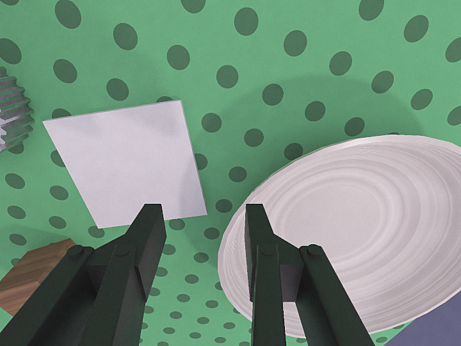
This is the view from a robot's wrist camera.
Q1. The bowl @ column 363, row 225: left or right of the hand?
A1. right

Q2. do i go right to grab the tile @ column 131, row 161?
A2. no

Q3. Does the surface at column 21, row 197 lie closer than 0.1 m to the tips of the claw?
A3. no

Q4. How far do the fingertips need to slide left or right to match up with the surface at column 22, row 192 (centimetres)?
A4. left: 13.6 cm

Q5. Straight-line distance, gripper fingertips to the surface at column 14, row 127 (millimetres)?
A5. 121 mm

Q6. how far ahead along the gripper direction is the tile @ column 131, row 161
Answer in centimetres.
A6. 6.0 cm

